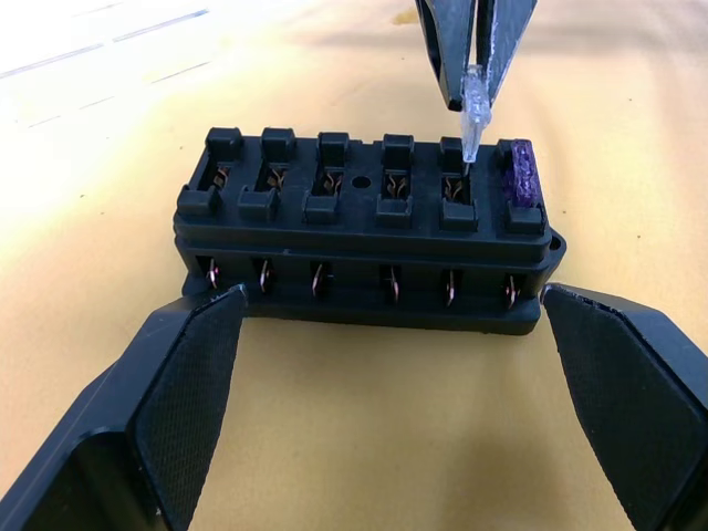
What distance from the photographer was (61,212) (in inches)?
6.01

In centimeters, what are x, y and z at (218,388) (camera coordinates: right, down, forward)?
(-2.6, 2.4, 8.3)

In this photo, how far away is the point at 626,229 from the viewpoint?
0.14 meters

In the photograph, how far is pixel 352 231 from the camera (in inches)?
4.11

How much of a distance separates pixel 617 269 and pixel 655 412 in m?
0.07

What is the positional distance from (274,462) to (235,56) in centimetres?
19.0

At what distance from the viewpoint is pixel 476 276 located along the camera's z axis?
4.23 inches

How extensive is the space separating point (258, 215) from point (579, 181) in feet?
0.36

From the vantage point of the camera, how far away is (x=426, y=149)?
0.400ft

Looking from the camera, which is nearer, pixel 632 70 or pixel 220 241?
pixel 220 241

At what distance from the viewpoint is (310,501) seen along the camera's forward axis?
0.09 meters

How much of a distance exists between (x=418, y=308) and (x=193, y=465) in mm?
64

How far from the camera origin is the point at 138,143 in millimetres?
176

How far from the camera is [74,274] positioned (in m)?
0.14

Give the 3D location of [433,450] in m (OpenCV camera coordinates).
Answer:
(0.018, 0.044, 0.099)

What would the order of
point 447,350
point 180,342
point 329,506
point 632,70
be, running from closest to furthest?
point 180,342
point 329,506
point 447,350
point 632,70

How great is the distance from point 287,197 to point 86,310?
0.07 metres

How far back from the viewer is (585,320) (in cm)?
8.3

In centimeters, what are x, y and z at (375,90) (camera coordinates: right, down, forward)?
(0.8, -7.4, 18.8)

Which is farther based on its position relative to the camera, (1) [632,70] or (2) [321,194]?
(1) [632,70]

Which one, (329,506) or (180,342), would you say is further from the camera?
(329,506)

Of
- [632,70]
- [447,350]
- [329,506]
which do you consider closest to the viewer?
[329,506]

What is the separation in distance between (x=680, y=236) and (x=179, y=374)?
145 millimetres
